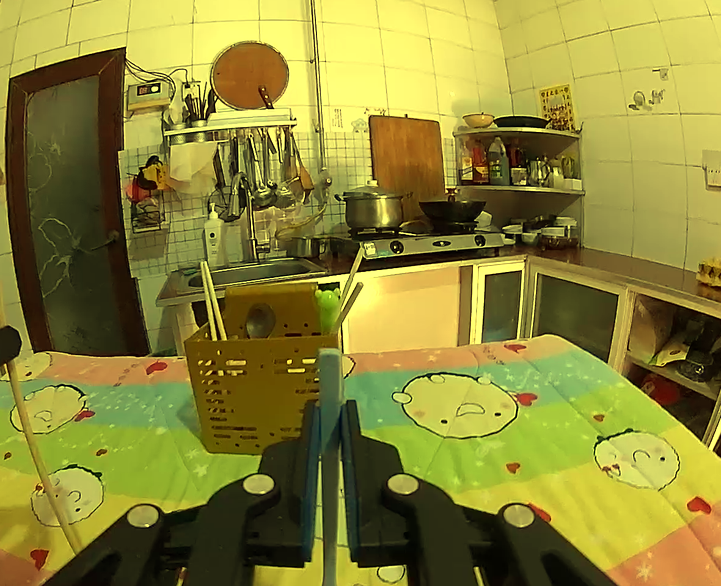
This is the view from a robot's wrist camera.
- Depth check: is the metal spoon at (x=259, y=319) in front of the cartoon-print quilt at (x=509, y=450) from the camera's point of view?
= No
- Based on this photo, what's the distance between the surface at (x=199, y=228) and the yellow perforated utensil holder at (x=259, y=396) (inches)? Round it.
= 56
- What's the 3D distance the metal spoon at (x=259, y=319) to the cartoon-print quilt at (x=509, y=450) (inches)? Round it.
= 12
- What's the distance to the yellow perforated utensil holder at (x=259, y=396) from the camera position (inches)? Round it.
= 14
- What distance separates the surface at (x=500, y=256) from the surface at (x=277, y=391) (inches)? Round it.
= 56
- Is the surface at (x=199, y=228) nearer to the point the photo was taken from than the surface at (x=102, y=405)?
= No
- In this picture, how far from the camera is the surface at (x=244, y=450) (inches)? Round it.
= 14
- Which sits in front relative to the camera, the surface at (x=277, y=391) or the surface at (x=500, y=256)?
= surface at (x=277, y=391)
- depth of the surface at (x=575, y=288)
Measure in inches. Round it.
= 54
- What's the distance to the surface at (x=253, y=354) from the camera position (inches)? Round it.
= 13
